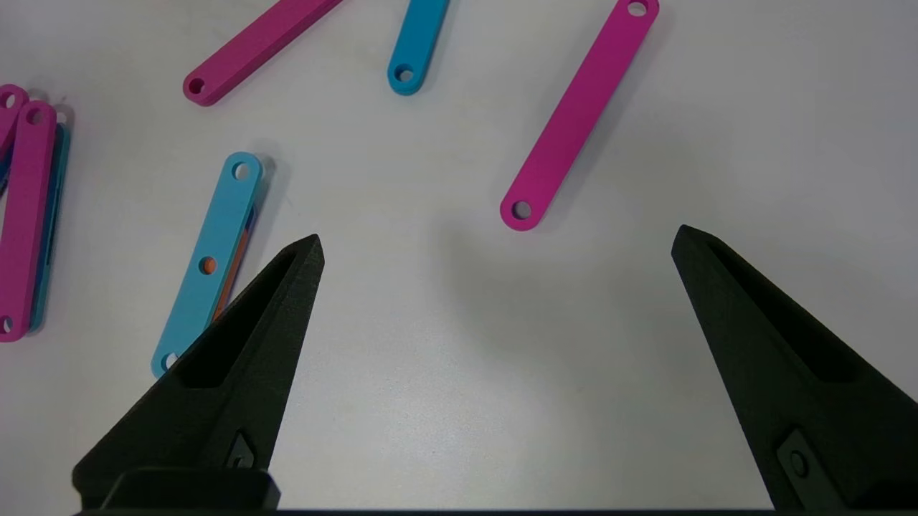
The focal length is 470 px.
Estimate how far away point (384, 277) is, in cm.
23.1
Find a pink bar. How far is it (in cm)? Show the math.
Location: (607, 61)
Edges: (560, 100), (597, 121)
Span in pixels = sqrt((597 - 560)**2 + (121 - 100)**2) = 43 px
True span ~ 2.0 cm
Distance from the camera = focal length * true span / span in pixels = 470 * 2.0 / 43 = 21.9 cm
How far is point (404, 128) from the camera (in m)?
0.239
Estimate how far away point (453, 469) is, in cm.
21.6
